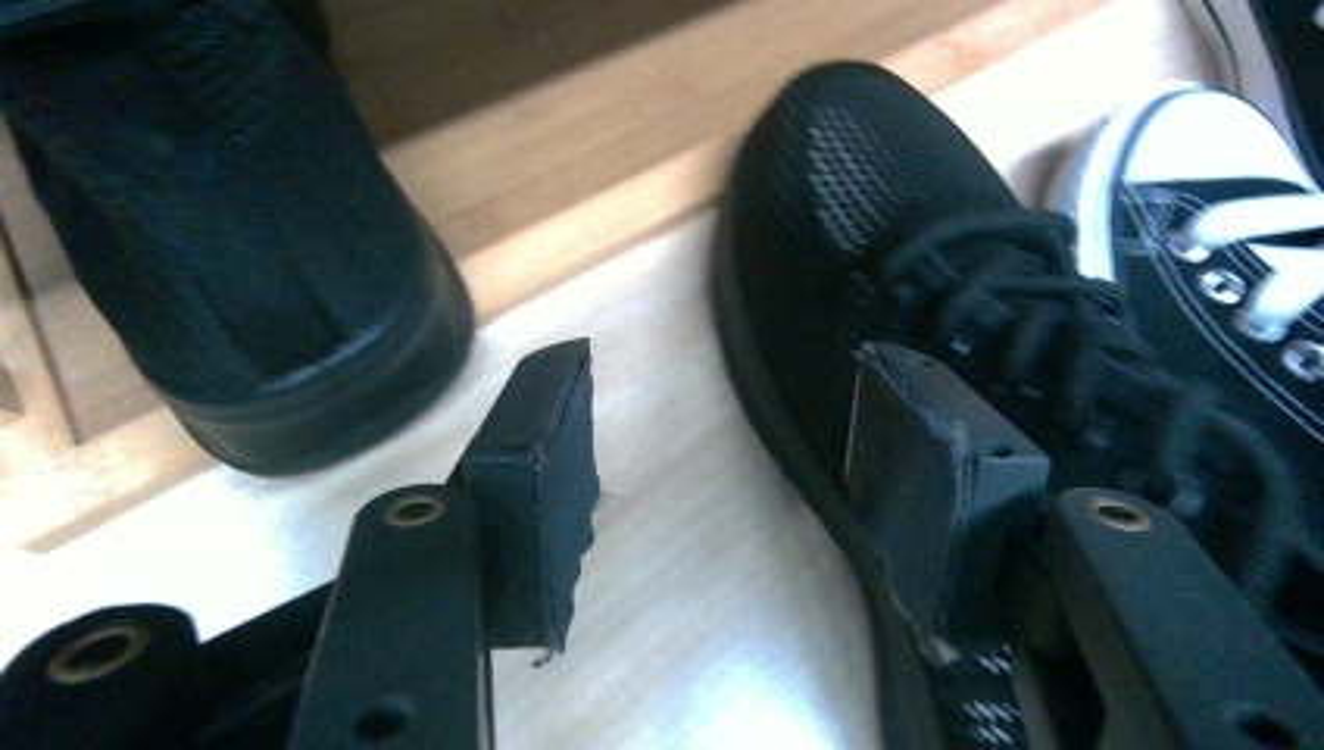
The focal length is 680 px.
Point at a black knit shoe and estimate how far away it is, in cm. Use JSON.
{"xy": [270, 276], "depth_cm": 13.8}
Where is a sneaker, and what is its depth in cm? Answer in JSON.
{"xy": [1263, 32], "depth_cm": 27.2}
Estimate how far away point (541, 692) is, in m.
0.18
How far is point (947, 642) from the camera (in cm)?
8.0
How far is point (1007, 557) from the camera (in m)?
0.08
